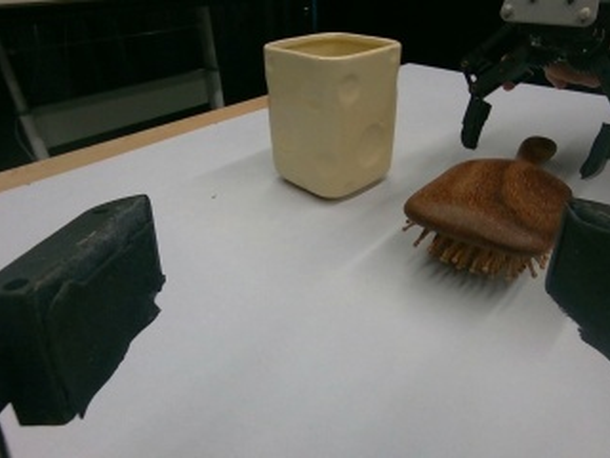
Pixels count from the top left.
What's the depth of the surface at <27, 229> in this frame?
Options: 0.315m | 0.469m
0.315m
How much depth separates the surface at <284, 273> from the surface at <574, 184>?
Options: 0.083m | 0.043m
0.083m
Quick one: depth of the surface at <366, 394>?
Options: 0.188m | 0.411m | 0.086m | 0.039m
0.188m
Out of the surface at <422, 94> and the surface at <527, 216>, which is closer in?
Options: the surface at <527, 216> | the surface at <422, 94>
the surface at <527, 216>
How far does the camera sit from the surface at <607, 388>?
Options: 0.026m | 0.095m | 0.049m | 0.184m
0.184m
